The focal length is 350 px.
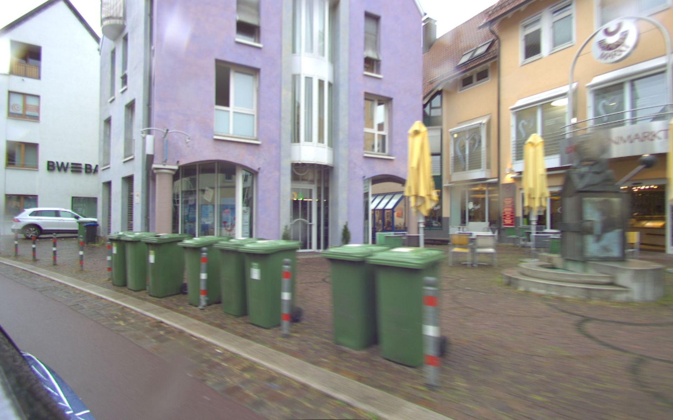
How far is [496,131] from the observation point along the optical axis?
17535mm

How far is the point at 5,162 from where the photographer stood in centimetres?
2197

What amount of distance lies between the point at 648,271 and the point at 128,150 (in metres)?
16.1

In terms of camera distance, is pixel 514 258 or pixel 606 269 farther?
pixel 514 258

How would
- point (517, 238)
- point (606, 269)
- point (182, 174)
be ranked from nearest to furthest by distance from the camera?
point (606, 269), point (182, 174), point (517, 238)

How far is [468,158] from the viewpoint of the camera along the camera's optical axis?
60.3 feet

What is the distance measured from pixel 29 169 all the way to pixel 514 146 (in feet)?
93.4

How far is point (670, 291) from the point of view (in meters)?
5.29

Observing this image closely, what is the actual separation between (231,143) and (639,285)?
30.7 feet

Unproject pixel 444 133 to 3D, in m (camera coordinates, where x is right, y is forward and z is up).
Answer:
(6.62, 20.47, 4.29)

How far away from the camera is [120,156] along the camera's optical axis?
1432 cm

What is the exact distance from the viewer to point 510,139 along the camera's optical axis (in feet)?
52.7

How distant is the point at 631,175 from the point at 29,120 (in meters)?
30.4

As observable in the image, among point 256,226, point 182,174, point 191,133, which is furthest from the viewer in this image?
point 182,174

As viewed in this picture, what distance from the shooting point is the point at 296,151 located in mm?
11205

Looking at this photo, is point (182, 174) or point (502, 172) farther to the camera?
point (502, 172)

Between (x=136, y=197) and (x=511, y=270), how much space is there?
12.4 meters

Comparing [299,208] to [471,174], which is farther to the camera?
[471,174]

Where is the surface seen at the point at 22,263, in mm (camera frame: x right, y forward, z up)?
(-9263, 10486, -1581)

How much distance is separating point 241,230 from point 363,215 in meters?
4.22

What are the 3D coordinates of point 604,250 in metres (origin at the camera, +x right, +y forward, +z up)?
(4.72, 6.03, -0.69)

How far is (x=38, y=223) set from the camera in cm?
1876

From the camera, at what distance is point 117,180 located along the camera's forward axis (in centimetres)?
1448
